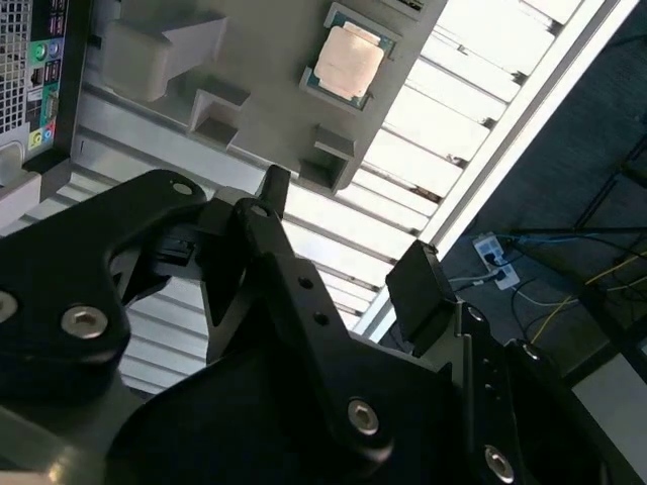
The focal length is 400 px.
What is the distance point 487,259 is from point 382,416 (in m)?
1.40

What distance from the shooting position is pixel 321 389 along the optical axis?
6.3cm

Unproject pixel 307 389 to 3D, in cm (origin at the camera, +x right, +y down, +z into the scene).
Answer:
(-0.2, 2.4, 6.5)

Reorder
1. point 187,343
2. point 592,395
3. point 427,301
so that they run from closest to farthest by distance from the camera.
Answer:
point 427,301
point 187,343
point 592,395

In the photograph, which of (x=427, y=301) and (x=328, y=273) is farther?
(x=328, y=273)

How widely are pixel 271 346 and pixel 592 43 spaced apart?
1.154 feet

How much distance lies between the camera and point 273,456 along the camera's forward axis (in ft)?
0.19

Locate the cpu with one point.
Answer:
(348, 64)

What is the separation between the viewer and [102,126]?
0.35 metres

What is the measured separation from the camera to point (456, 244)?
1352mm

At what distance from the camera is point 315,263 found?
0.42 m

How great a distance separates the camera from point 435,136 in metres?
0.34

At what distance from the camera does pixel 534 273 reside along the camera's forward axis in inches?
53.88

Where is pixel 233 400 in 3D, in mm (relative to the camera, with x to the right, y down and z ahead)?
(-14, 26, 64)

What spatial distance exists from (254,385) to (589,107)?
1.34 metres

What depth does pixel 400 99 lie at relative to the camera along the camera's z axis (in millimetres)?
328

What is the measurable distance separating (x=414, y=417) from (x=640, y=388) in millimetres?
1828

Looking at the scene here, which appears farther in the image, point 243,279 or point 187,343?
point 187,343
